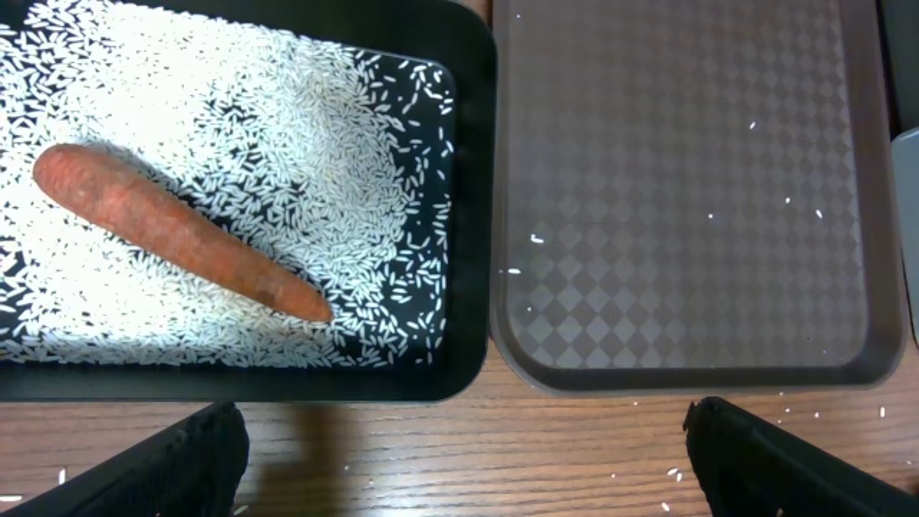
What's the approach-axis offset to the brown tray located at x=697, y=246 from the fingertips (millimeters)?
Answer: 194 mm
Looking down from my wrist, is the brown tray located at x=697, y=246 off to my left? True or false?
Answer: false
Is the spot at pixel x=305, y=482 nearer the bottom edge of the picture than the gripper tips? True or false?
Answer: true
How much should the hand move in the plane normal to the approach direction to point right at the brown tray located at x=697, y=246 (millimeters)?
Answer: 147 mm to the right, then 48 mm down
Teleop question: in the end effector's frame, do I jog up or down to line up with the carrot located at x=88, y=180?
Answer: up
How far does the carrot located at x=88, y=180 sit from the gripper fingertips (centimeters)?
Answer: 18.1 cm
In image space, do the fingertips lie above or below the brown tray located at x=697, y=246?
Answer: below
